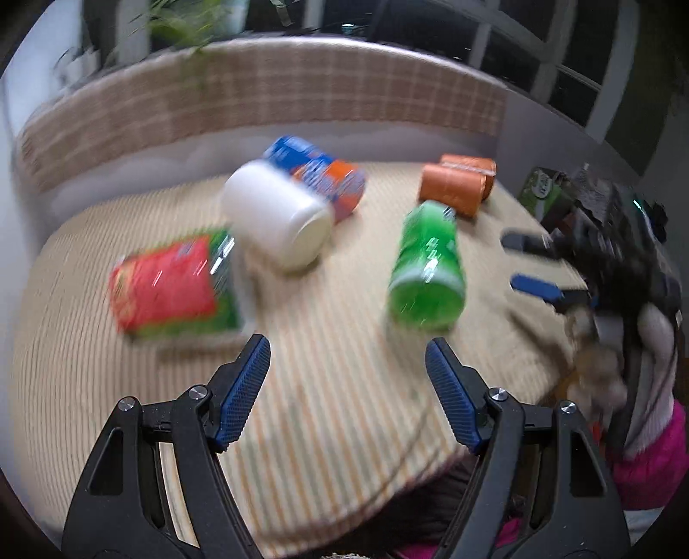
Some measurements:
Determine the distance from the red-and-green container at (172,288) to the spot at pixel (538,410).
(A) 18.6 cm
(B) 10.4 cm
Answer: (A)
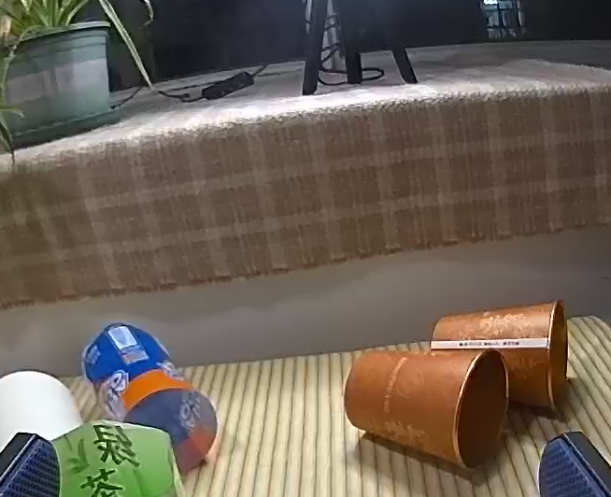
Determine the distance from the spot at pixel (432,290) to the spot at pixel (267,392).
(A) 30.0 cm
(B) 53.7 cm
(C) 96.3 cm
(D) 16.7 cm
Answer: (D)
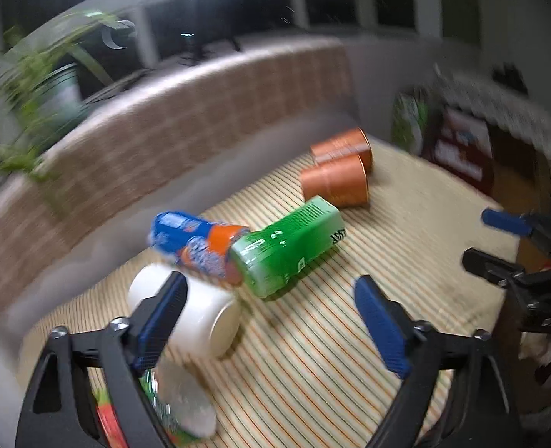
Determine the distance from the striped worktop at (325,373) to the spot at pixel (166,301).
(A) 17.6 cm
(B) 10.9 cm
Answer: (A)
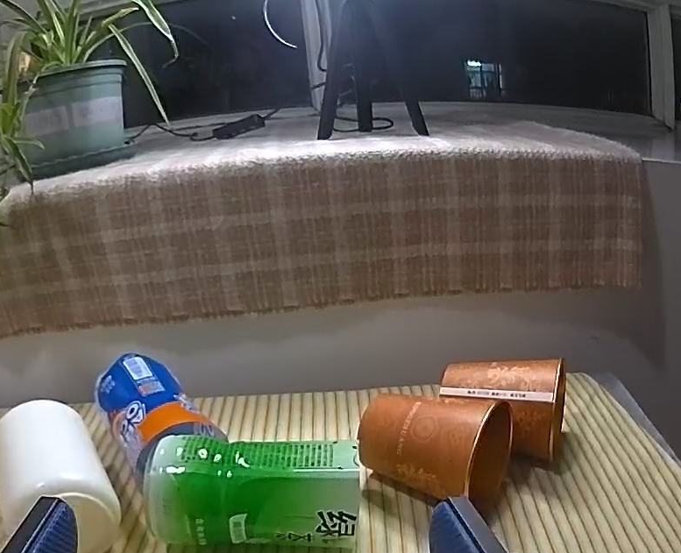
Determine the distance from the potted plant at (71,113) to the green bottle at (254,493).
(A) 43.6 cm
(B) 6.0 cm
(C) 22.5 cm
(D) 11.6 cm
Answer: (A)
